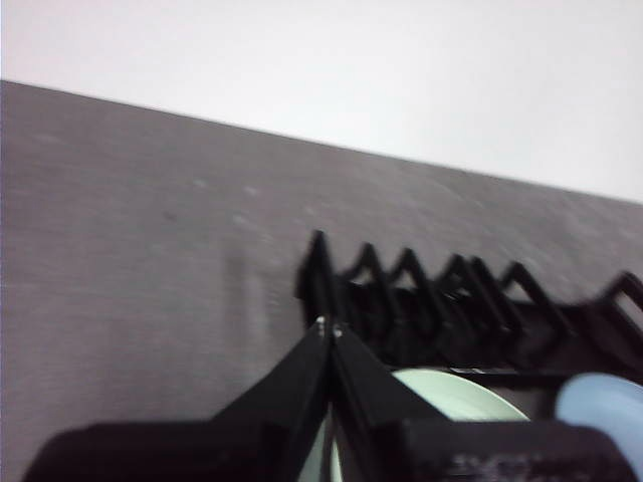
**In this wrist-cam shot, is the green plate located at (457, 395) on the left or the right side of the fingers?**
right

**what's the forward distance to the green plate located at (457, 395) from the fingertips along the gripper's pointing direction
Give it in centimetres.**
around 21.4cm

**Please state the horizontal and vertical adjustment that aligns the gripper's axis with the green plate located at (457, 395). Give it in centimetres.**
11.3cm right; 19.5cm down

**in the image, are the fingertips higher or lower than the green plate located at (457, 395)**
higher

